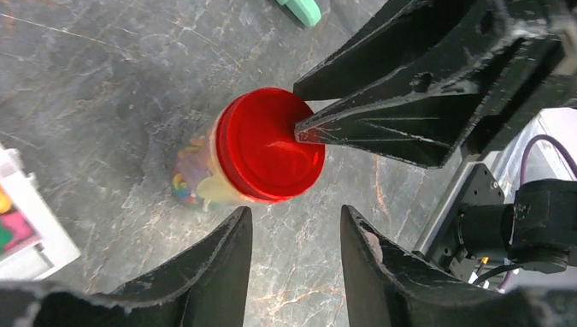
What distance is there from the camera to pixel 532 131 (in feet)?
1.97

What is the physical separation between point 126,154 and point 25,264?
100mm

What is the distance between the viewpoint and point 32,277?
0.21m

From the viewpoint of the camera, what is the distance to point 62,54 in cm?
26.9

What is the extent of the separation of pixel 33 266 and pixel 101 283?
0.182ft

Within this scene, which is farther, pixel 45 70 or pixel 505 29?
pixel 45 70

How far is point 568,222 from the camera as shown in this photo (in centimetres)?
33.2

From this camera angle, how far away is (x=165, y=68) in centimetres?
30.5

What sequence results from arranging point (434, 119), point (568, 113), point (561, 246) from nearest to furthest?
point (434, 119) < point (561, 246) < point (568, 113)

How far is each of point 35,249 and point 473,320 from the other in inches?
9.18

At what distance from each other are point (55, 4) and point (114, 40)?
1.69 inches

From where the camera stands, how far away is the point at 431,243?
427 mm

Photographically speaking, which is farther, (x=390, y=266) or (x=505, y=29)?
(x=505, y=29)

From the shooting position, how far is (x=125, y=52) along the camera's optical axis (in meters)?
0.29

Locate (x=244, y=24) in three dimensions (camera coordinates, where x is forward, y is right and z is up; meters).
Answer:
(0.350, -0.041, 0.131)

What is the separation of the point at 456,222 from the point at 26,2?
0.47 metres

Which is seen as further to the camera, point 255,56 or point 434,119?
point 255,56

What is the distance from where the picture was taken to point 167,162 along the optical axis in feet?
0.96

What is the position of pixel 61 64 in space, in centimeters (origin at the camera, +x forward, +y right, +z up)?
(26.7, -16.1, 7.0)

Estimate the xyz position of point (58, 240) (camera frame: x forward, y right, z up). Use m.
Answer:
(0.209, -0.129, -0.044)

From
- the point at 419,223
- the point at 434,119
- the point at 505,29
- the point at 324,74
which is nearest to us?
the point at 505,29

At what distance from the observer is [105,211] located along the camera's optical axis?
0.872ft

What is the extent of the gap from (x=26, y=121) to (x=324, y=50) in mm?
274
